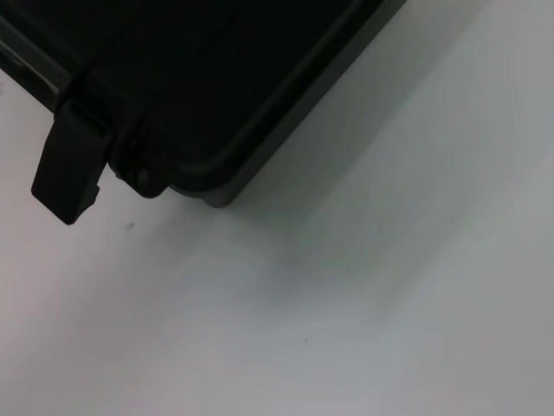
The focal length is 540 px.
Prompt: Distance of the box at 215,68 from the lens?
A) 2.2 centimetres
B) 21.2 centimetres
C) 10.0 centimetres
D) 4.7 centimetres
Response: B

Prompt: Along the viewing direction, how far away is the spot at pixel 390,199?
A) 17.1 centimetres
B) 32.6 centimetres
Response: B

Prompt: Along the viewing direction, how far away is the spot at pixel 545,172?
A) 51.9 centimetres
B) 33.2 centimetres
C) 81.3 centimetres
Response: B

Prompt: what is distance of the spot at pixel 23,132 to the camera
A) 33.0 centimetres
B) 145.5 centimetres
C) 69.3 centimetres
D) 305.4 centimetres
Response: A

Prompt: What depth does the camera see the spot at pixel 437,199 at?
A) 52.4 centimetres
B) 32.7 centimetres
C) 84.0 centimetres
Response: B

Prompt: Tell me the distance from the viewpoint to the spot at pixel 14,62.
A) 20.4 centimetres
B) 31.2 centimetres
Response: B

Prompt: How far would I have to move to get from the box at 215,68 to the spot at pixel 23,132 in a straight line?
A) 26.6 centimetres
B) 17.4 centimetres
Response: B

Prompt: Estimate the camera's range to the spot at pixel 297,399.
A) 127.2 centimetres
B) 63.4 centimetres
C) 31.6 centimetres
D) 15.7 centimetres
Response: C

